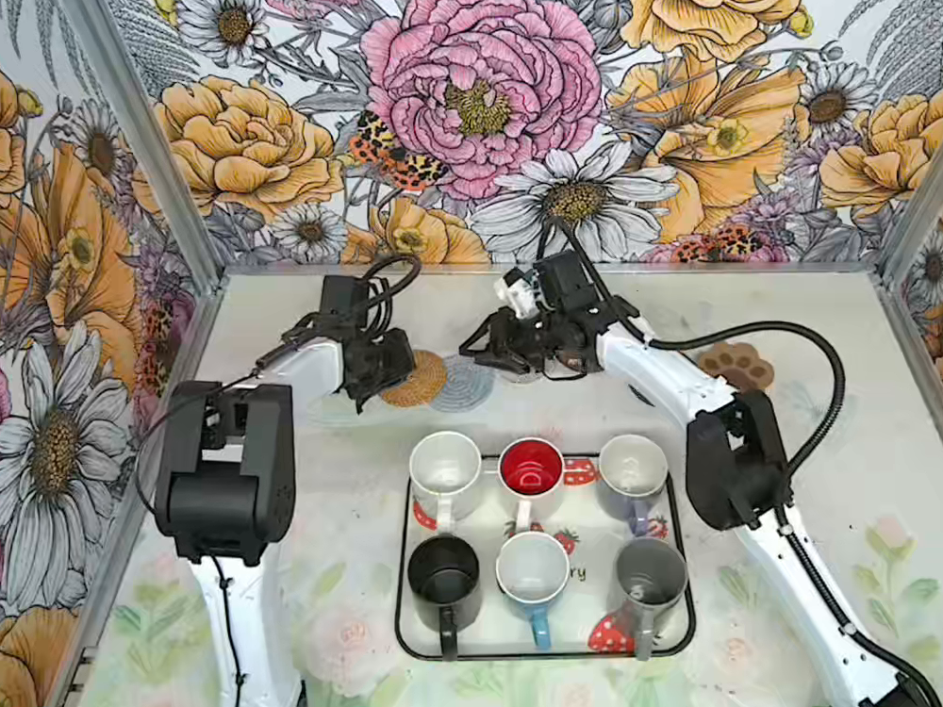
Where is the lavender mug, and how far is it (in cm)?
(637, 465), 93.4 cm
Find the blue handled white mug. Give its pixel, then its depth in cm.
(532, 568), 85.9 cm
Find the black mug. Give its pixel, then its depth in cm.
(443, 577), 87.5 cm
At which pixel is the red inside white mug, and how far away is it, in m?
(531, 469), 0.965 m
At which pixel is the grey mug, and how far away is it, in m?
(650, 577), 0.860 m
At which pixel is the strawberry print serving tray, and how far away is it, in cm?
(575, 581), 89.2 cm
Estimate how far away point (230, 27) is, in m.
0.963
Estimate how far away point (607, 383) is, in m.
1.105
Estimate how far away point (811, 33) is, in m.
0.970
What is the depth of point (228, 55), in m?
0.990
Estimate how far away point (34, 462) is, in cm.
83.1
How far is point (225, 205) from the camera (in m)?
1.190
